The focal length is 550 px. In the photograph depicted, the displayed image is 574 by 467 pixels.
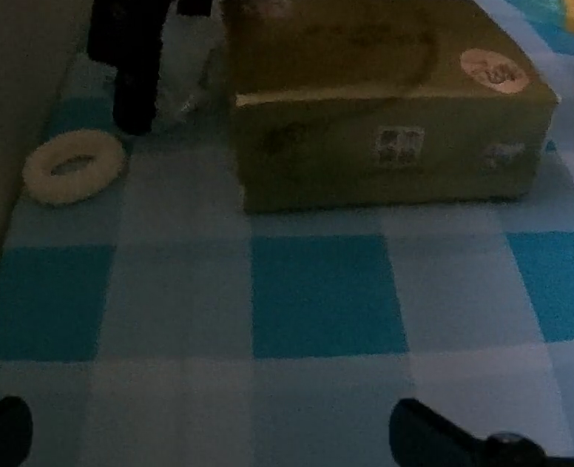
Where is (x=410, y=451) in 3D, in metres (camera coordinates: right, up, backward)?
(0.030, -0.050, -0.121)

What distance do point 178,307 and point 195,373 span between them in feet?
0.096

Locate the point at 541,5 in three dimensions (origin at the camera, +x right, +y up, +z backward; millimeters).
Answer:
(218, 191, -399)

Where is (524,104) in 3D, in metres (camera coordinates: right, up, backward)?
(0.097, 0.053, -0.206)

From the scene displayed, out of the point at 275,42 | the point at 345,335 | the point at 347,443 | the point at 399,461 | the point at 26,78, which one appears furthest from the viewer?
the point at 26,78

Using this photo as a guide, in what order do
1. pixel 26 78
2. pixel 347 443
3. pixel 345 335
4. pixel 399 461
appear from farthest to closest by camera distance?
pixel 26 78
pixel 345 335
pixel 347 443
pixel 399 461

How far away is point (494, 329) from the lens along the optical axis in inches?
7.92

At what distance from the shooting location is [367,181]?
227mm

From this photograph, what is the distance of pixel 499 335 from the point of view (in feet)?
0.654

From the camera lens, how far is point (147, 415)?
174 mm

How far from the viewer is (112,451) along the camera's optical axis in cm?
16.4

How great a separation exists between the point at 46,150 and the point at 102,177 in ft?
0.116

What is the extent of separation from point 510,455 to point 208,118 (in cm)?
23.6

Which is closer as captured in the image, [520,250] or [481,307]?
[481,307]

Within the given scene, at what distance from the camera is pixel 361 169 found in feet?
0.726

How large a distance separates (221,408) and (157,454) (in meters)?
0.027

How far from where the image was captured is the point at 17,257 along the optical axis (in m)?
0.220

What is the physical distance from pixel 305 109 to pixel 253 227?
0.059 meters

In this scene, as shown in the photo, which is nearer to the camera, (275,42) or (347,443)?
(347,443)

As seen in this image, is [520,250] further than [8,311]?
Yes

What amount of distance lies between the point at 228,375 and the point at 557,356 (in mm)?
127

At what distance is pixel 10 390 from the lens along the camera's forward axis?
177 mm

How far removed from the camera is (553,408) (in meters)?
0.178
